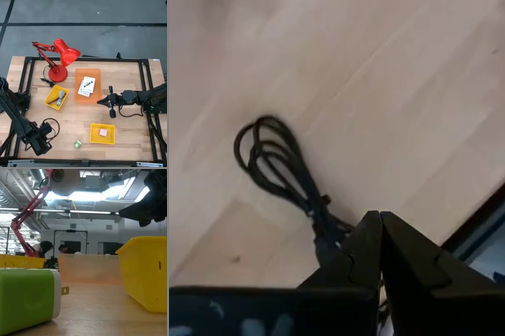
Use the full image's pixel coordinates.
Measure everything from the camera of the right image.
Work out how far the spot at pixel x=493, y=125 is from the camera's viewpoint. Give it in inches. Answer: approx. 7.9 inches
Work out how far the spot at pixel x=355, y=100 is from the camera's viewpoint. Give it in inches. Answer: approx. 7.3 inches
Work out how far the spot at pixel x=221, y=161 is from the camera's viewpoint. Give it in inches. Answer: approx. 7.4 inches
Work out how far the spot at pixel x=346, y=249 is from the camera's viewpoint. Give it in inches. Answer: approx. 2.9 inches
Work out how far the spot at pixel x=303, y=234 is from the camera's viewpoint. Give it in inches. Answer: approx. 8.3 inches
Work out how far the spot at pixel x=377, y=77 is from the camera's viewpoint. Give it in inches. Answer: approx. 7.3 inches
